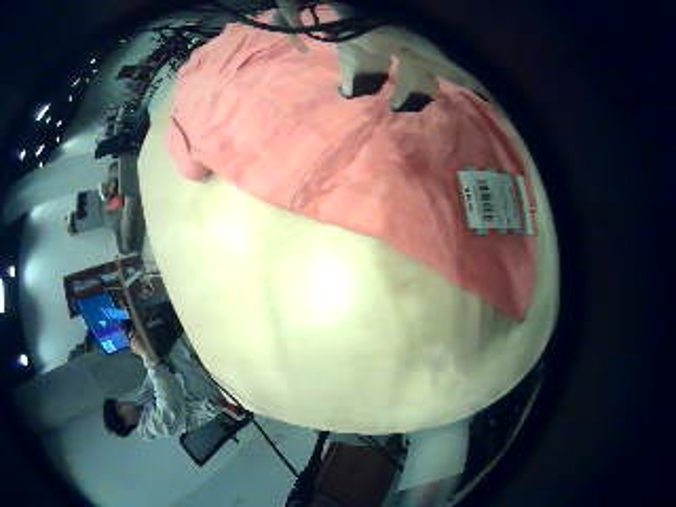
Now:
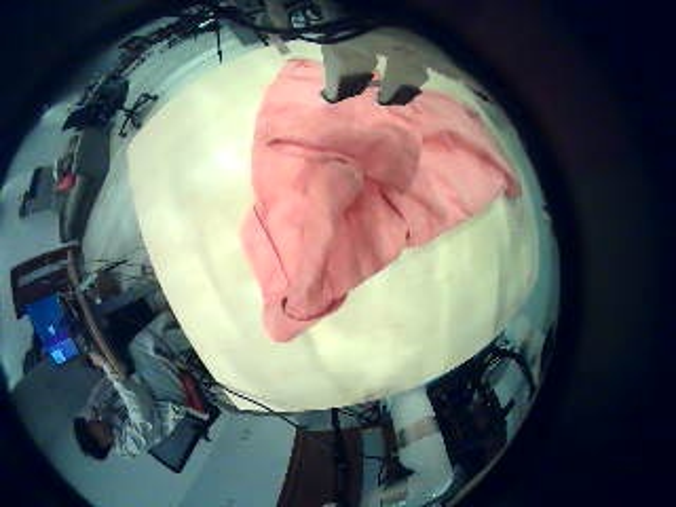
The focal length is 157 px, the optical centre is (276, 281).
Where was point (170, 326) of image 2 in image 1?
hidden
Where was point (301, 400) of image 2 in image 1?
[276, 408]
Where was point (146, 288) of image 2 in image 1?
hidden
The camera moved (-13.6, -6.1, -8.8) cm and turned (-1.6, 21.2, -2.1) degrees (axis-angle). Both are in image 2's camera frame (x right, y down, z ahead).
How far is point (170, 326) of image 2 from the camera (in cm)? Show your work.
Same point in image 1: hidden, so can't triangulate
Estimated depth ≈ 89.9 cm
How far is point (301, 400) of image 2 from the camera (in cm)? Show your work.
Same point in image 1: (276, 408)
Lens distortion: too large to triangulate
Estimated depth ≈ 28.7 cm
